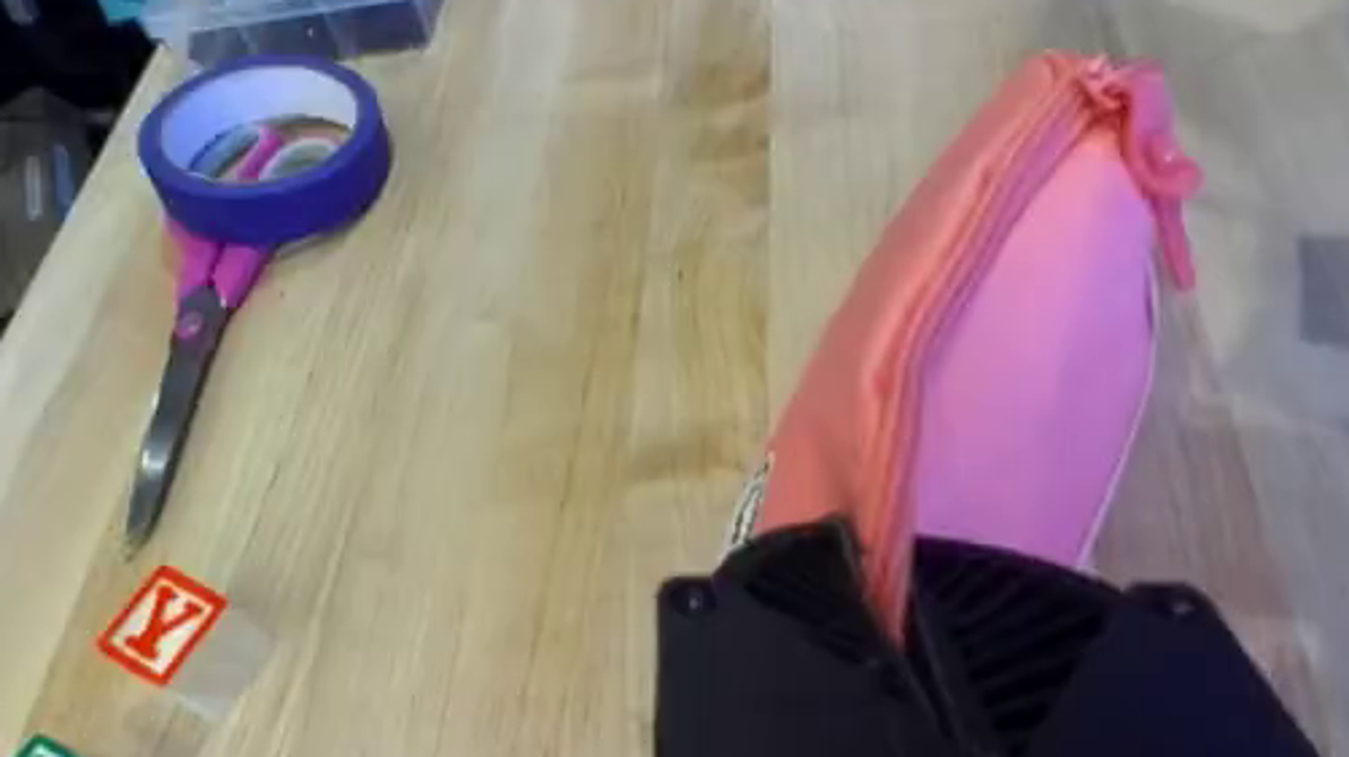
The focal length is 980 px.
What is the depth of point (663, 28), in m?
0.446
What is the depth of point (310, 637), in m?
0.306
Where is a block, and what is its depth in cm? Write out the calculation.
Position in the image: (189, 645)
Opposite edges: (130, 600), (244, 686)
Size in pixels = sqrt((244 - 130)^2 + (686 - 600)^2) = 143 px
True size ≈ 4.1 cm
Distance from the camera = focal length * true size / size in pixels = 980 * 4.1 / 143 = 28.1 cm
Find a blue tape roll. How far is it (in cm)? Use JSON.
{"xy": [259, 87], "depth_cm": 42.9}
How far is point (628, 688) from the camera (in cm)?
27.9
